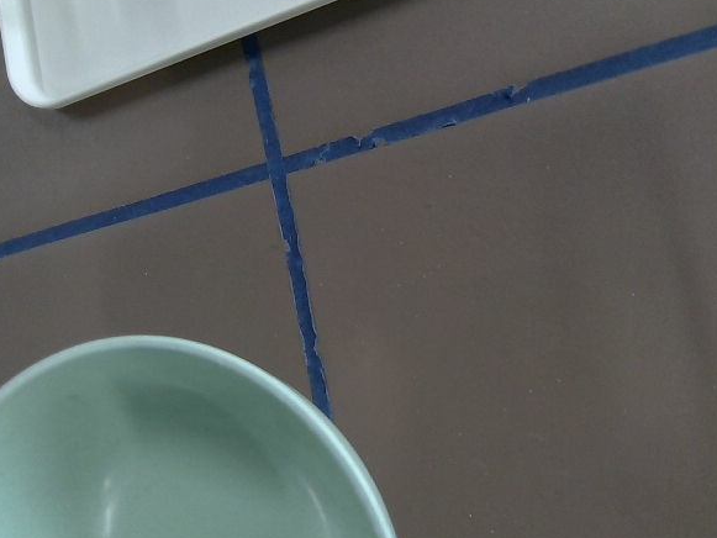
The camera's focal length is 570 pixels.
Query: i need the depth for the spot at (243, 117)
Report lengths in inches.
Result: approx. 13.0 inches
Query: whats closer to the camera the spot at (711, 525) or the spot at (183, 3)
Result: the spot at (711, 525)
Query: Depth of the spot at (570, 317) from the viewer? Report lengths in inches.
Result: approx. 10.8 inches
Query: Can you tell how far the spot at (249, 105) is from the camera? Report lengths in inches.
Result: approx. 12.9 inches
